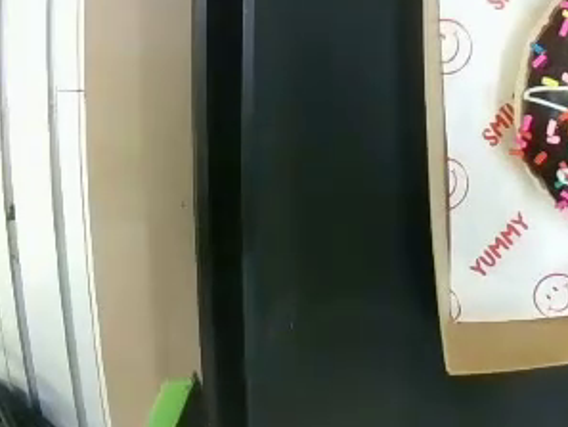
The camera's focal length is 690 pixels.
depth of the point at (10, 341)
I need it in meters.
0.395
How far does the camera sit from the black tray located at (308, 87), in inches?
8.7
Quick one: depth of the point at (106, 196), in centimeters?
22.8
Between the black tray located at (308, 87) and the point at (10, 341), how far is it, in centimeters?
27.5
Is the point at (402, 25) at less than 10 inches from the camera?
Yes
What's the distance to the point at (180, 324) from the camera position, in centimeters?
23.9
